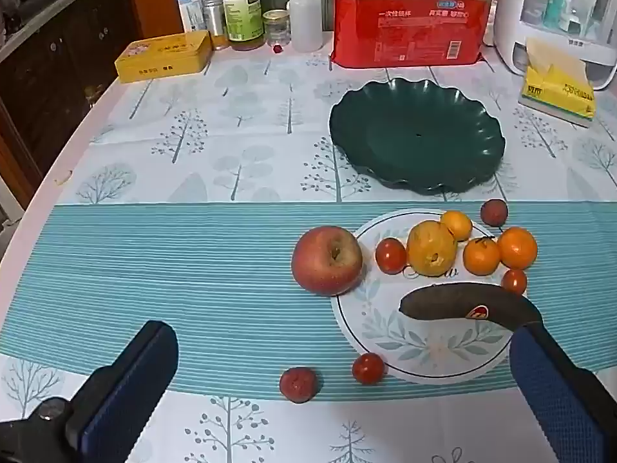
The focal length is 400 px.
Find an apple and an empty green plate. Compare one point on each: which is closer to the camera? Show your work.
Apple: at (327, 260), depth ~ 35.0 cm
Empty green plate: at (484, 125), depth ~ 54.7 cm
Compare the depths: 35.0 < 54.7
Closer to the camera: apple
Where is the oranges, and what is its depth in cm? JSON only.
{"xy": [491, 252], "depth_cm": 38.2}
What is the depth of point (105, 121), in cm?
59.5
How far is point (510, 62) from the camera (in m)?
0.678
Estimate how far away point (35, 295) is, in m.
0.369
